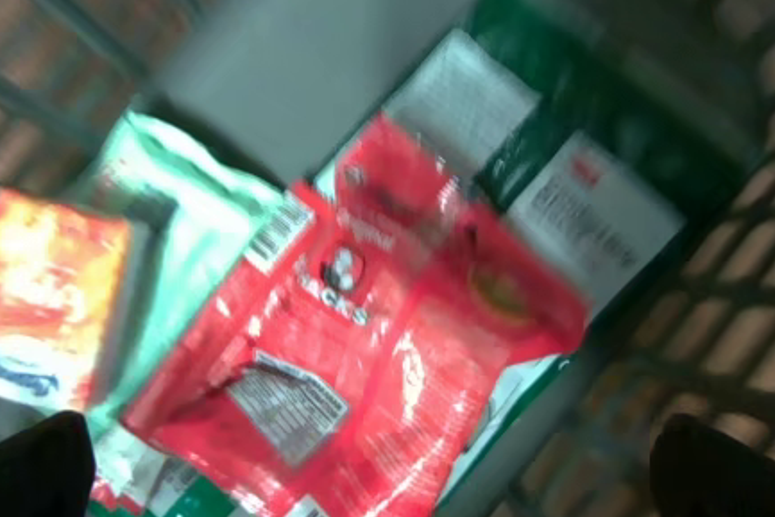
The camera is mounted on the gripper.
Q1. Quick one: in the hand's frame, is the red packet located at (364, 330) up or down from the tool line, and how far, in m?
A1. 0.062 m down

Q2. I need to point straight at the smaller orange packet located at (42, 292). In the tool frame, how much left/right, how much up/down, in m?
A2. 0.118 m left, 0.037 m down

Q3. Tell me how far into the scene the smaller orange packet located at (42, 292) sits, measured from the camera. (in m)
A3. 0.211 m

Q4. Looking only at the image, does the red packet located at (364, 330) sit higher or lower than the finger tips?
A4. higher

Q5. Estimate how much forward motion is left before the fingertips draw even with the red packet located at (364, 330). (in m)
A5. 0.122 m

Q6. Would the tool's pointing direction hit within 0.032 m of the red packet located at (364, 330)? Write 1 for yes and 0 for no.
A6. 0

